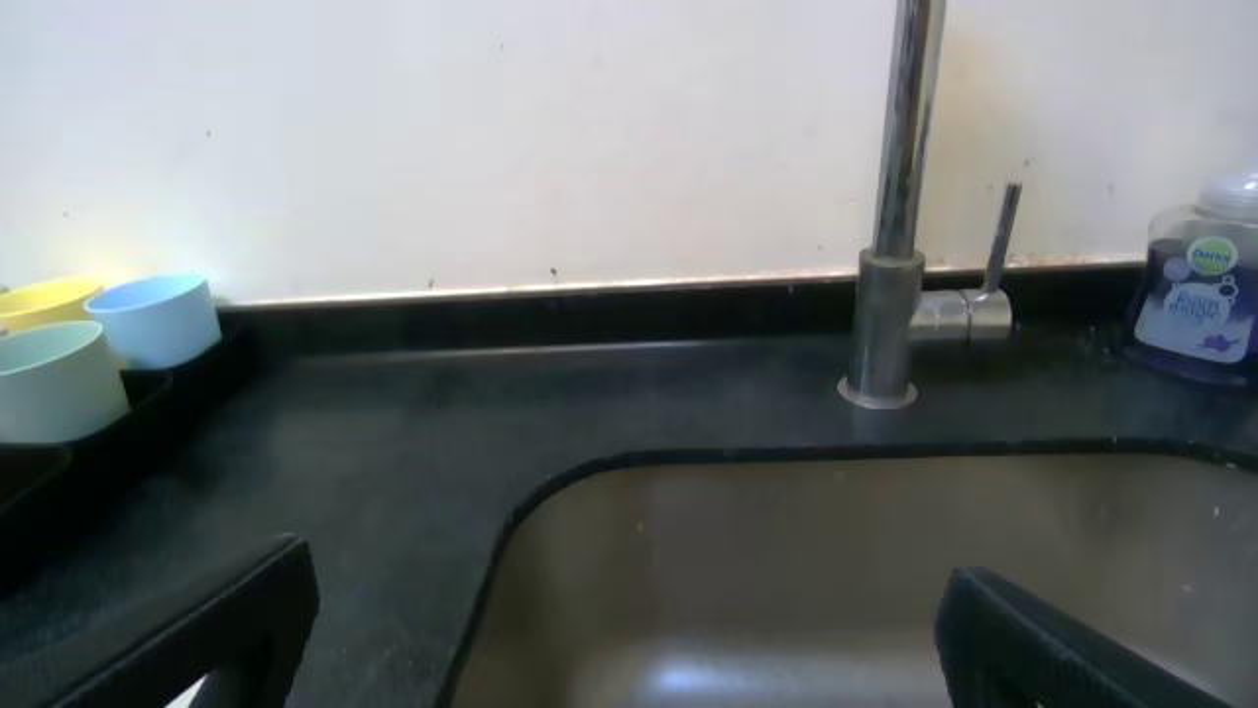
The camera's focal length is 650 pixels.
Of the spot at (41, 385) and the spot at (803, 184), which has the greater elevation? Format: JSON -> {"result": "spot at (803, 184)"}
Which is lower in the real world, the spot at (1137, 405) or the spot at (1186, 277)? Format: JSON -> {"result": "spot at (1137, 405)"}
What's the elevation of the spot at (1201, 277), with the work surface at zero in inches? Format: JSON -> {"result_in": 2.2}
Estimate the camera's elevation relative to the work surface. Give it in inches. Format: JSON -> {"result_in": 9.5}
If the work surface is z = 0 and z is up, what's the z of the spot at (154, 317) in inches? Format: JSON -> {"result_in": 2.9}
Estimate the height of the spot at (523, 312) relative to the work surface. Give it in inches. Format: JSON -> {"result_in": 1.3}
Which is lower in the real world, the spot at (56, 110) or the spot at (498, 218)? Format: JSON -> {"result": "spot at (498, 218)"}
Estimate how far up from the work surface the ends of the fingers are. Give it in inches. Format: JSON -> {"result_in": 6.4}
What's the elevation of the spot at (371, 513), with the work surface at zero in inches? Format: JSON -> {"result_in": 0.0}
